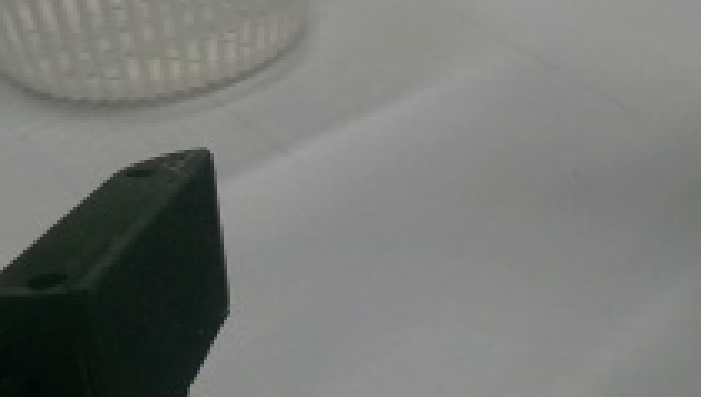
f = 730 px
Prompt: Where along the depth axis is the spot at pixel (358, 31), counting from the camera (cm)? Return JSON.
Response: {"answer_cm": 31.8}

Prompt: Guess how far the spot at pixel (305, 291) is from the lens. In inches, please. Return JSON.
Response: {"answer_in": 8.3}

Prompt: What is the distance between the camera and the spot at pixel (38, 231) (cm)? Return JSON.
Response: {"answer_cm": 22.7}

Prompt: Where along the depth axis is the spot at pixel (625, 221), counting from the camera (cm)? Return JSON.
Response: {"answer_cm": 23.4}

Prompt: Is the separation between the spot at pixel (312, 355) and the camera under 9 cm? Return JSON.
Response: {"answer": false}

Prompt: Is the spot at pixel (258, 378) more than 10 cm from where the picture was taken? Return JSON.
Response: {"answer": true}

